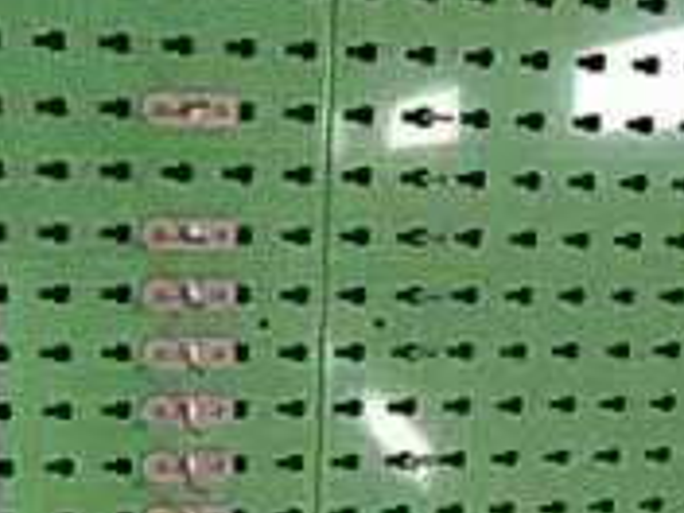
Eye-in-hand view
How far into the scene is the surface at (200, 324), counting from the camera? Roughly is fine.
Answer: about 0.70 meters
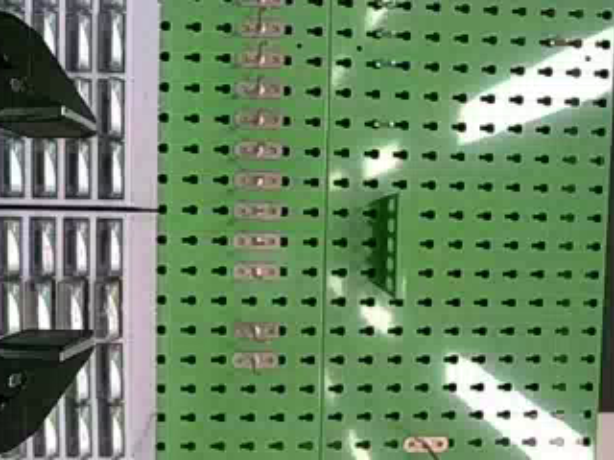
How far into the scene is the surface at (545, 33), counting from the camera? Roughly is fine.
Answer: about 0.74 meters
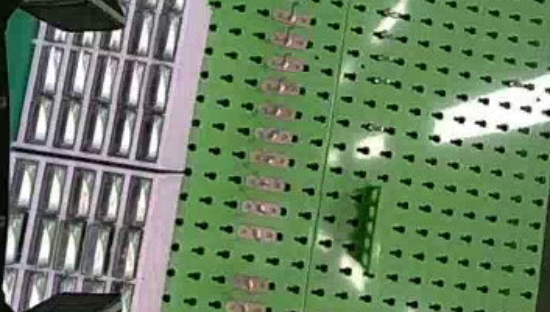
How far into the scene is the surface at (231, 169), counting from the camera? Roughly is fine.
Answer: about 0.68 meters
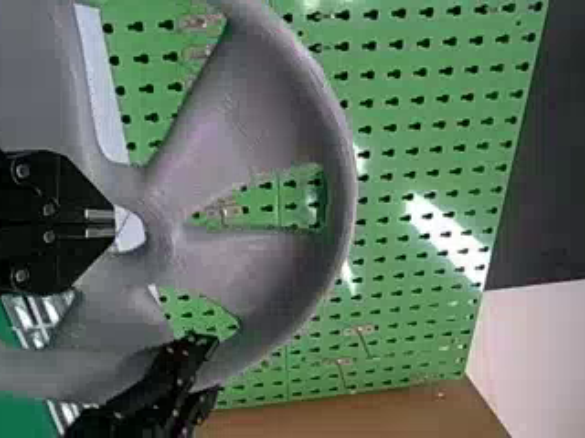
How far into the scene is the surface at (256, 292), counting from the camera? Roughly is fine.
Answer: about 0.29 meters
